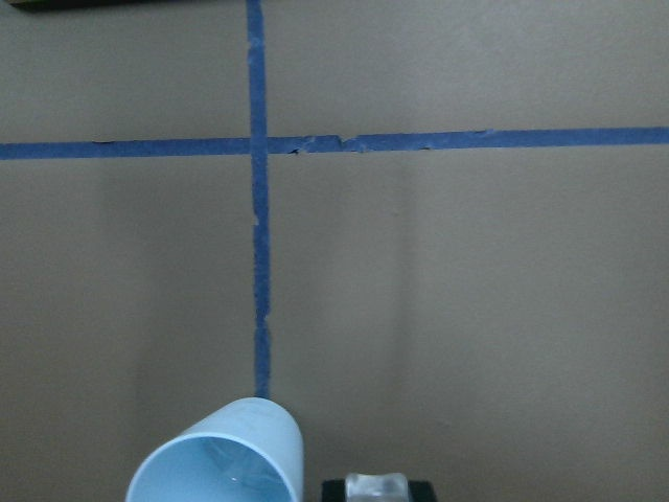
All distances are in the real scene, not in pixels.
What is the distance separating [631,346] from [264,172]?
0.768 ft

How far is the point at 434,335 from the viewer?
0.281 meters

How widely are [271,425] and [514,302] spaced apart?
0.151 m

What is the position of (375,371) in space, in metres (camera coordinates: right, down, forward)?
(0.023, 0.072, 0.284)

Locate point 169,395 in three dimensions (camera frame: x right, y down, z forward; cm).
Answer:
(-10.0, 8.8, 29.2)

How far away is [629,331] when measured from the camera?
27.5 centimetres

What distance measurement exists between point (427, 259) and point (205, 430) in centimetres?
14.9

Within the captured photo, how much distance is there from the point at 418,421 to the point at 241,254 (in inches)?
5.63

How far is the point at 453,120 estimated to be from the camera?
279 mm

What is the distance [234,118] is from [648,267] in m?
0.254

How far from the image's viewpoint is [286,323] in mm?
287

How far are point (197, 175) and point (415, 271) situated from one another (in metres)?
0.142

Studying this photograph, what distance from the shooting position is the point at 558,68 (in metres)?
0.276

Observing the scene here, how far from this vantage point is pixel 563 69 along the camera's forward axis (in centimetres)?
27.5

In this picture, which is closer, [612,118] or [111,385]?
[612,118]

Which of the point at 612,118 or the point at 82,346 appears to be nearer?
the point at 612,118

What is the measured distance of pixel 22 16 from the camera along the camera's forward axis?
0.968ft

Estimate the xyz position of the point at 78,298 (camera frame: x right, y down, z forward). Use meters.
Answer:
(-0.157, 0.030, 0.295)

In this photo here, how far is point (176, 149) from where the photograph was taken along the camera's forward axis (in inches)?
11.41

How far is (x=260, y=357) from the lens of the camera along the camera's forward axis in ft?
0.945
